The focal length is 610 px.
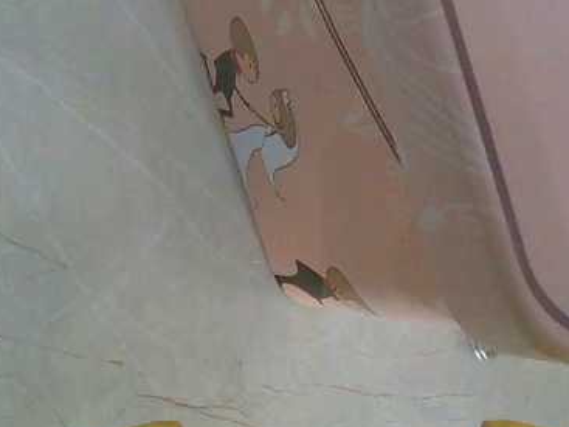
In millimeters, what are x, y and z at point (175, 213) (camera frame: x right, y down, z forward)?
(-24, 0, 139)

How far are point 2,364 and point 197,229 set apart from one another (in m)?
0.048

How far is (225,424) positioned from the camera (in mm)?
139

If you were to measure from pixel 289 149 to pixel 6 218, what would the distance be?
6.0cm

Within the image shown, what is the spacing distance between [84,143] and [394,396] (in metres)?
0.097

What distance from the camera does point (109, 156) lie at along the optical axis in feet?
0.443

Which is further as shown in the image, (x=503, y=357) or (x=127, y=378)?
(x=503, y=357)

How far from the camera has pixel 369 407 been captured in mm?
153

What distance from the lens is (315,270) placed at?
0.122 meters

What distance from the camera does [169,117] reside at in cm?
14.1

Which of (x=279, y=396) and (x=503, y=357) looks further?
(x=503, y=357)

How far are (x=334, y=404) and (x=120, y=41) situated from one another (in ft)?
0.325

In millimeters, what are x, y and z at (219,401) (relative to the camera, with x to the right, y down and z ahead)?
(-15, 43, 139)

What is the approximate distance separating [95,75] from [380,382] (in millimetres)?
101

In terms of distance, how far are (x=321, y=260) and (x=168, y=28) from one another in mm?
66

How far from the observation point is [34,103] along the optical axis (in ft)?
0.428

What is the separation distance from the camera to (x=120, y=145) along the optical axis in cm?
13.6

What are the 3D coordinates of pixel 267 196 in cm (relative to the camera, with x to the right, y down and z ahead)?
(-0.3, -0.4, 13.2)

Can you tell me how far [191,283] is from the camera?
139mm

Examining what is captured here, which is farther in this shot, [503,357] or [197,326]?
[503,357]

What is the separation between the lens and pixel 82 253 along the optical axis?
0.131 metres
